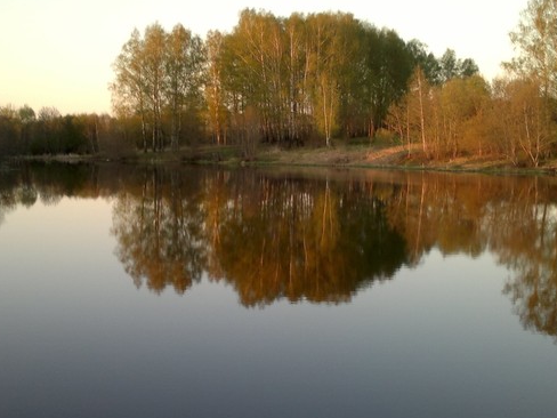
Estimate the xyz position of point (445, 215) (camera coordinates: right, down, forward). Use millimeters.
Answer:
(5253, 197, 19861)

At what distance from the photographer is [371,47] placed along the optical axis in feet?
186

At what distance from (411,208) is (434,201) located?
251 centimetres

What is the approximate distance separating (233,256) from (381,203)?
11.0 meters

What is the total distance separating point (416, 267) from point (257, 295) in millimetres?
3832

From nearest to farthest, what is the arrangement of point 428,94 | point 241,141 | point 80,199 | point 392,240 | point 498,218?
point 392,240 → point 498,218 → point 80,199 → point 428,94 → point 241,141

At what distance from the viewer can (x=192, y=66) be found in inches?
2116

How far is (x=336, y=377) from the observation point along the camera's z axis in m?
6.76

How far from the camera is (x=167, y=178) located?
124 ft

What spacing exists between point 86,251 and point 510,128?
99.6 feet

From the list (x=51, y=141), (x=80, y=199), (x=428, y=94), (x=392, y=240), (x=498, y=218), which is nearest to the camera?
(x=392, y=240)

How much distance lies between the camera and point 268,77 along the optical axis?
170 feet

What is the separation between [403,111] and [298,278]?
3812 centimetres

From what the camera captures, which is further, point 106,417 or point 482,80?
point 482,80

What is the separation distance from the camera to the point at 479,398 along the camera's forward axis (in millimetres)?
6218

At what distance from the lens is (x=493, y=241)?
1525cm

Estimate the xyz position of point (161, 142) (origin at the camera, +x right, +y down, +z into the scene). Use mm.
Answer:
(-10535, -6013, 57164)

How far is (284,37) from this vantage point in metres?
51.3

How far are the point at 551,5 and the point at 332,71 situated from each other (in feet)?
54.9

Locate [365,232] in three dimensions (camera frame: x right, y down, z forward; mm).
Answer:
(2310, 619, 16732)

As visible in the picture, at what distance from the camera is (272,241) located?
1526 centimetres

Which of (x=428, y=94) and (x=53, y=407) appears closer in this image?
(x=53, y=407)

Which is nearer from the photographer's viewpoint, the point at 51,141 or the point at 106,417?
the point at 106,417
